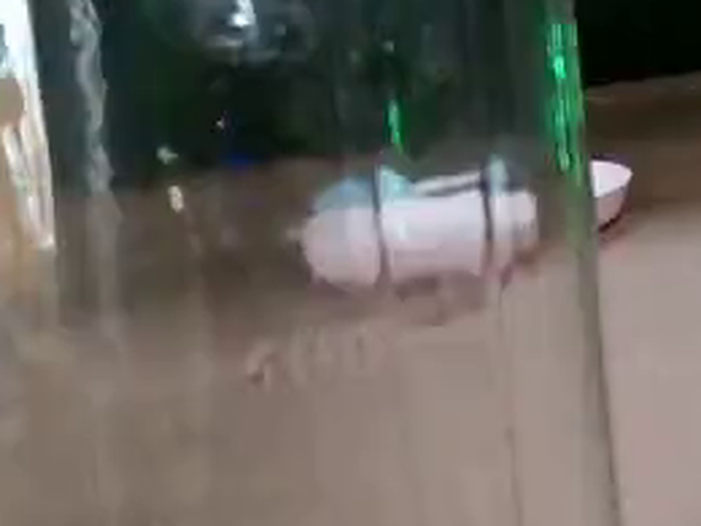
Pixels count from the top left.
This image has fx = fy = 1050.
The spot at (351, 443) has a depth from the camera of 0.11 meters.
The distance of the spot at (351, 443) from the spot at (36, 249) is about 0.04 meters.
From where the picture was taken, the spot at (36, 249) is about 0.11 meters away.
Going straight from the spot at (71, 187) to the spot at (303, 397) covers 0.03 meters.
